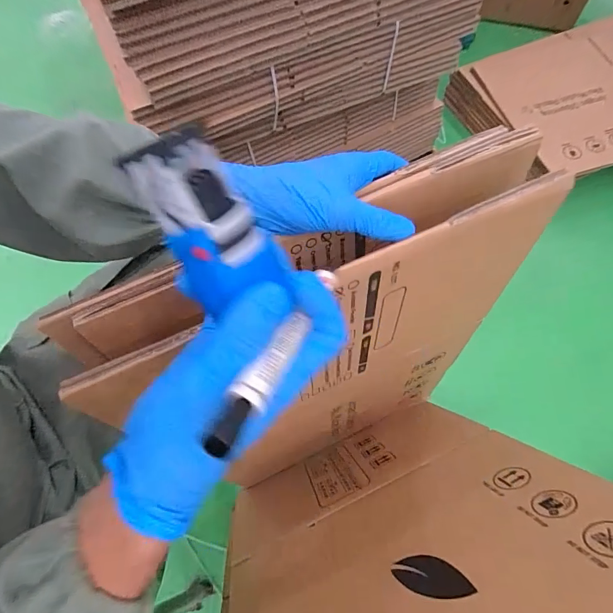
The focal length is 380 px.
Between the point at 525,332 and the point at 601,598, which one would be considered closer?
the point at 601,598

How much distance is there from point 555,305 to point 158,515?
923mm

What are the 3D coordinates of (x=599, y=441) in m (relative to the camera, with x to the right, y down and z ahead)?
(0.584, 0.269, 0.768)

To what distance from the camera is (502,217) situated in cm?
31.7

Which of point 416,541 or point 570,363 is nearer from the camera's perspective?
point 416,541

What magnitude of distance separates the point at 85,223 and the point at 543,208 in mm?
365

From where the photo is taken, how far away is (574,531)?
1.184ft

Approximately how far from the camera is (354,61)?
634 millimetres

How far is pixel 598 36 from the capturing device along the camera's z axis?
1.075 m

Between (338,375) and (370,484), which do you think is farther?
(370,484)

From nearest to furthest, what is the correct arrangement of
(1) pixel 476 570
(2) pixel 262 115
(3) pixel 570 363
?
(1) pixel 476 570 → (2) pixel 262 115 → (3) pixel 570 363

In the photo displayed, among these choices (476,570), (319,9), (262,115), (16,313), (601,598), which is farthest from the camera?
(262,115)

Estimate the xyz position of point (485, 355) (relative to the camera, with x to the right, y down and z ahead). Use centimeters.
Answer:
(41.0, 11.2, 88.1)

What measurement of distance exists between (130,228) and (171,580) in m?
0.706

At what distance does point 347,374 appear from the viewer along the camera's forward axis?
461 mm

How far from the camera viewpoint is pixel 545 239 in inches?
34.30

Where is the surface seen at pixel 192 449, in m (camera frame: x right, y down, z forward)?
(-0.053, 0.066, 0.178)

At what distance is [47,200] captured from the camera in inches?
10.03

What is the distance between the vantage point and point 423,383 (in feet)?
2.280

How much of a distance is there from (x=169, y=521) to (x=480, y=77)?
4.095ft

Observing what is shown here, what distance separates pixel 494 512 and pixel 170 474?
388 mm

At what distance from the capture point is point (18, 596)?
0.189 m

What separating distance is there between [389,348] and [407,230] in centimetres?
19.3
